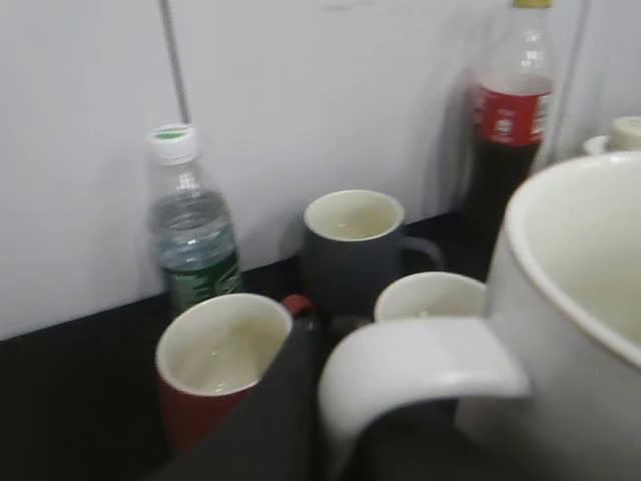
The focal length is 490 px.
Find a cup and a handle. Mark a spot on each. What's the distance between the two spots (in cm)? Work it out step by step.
Cup: at (355, 239), depth ~ 35.5 cm
Handle: at (424, 246), depth ~ 37.7 cm
Difference in the image plane ~ 5.5 cm
Depth difference = 37.7 - 35.5 = 2.2 cm
Straight-line distance = sqrt(difference in the image plane**2 + depth difference**2) = sqrt(5.5**2 + 2.2**2) = 5.9 cm
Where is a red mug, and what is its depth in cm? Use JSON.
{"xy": [221, 345], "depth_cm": 31.3}
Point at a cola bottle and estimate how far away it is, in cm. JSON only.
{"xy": [513, 80], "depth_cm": 40.5}
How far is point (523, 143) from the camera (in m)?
0.415
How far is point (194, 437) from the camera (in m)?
0.260
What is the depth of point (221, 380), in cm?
31.4
